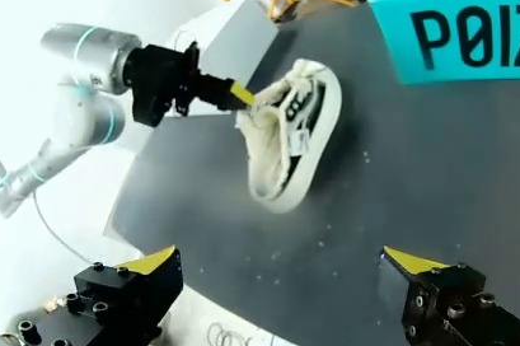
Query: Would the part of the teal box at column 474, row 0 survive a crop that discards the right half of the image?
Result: no
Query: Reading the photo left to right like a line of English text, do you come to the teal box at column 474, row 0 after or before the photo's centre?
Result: after
